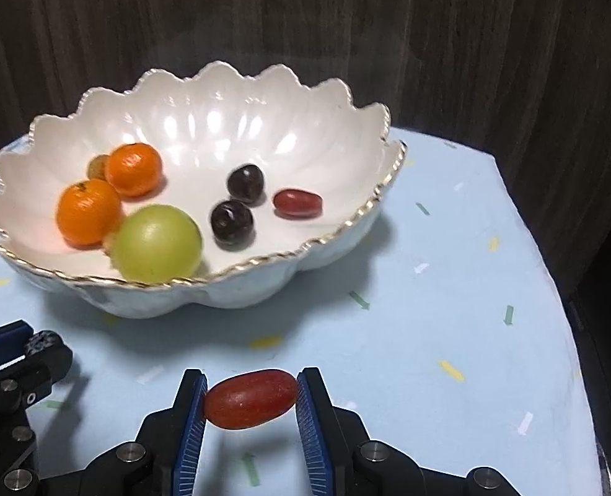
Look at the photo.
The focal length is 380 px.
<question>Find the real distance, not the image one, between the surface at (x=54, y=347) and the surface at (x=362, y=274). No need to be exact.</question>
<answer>18 centimeters.</answer>
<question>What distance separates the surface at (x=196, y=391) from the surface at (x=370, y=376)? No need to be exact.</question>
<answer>11 centimeters.</answer>
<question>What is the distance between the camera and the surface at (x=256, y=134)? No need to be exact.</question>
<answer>33 centimeters.</answer>
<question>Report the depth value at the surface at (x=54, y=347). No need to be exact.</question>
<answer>14 centimeters.</answer>
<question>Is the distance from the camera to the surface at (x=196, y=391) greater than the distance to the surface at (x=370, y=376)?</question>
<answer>No.</answer>
